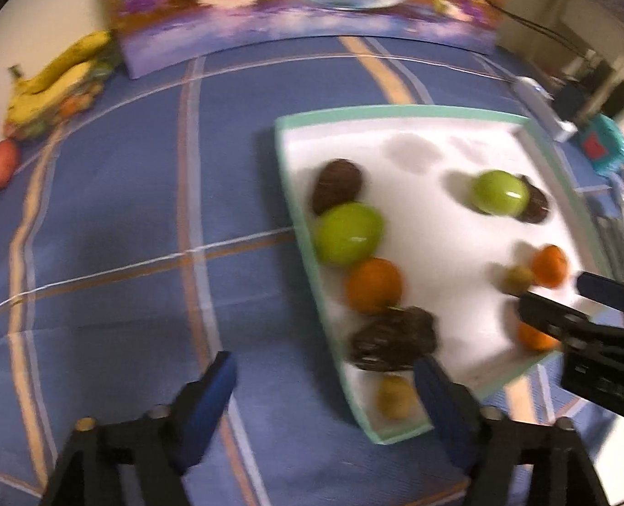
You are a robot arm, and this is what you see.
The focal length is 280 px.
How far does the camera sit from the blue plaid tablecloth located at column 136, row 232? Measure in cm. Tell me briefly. The depth is 19.3 centimeters.
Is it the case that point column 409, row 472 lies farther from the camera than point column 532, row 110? No.
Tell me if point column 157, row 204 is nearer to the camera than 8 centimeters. No.
